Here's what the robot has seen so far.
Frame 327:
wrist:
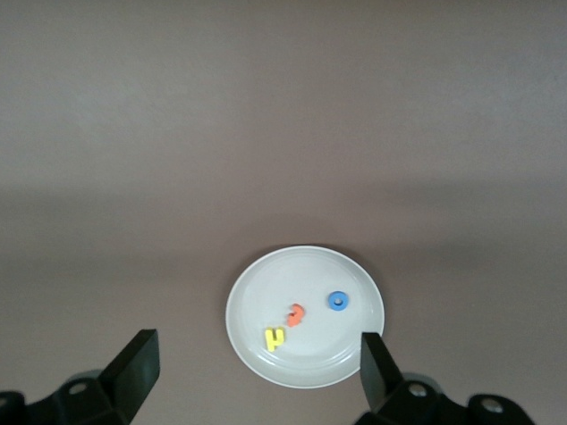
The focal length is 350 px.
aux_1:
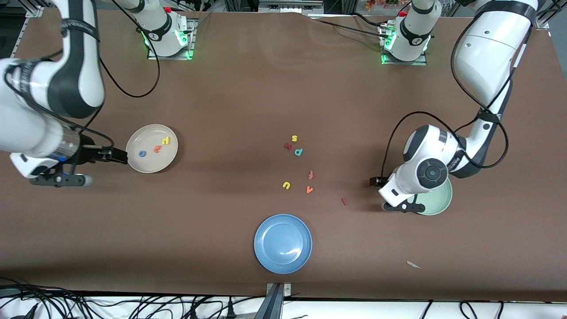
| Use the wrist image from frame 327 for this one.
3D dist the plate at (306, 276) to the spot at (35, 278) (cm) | 36 |
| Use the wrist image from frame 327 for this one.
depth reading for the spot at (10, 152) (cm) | 43 |
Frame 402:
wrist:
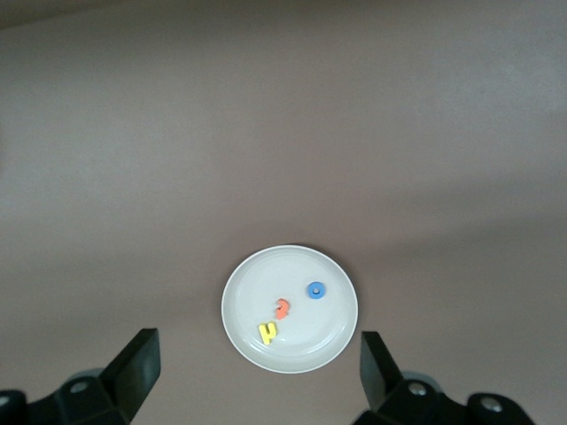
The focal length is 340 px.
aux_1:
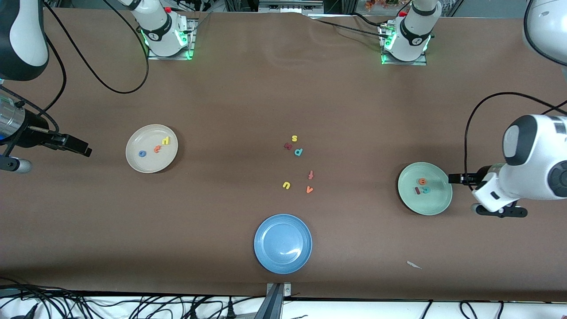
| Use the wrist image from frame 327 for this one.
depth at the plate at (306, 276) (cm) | 44 |
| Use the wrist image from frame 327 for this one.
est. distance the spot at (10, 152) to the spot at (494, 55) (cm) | 58 |
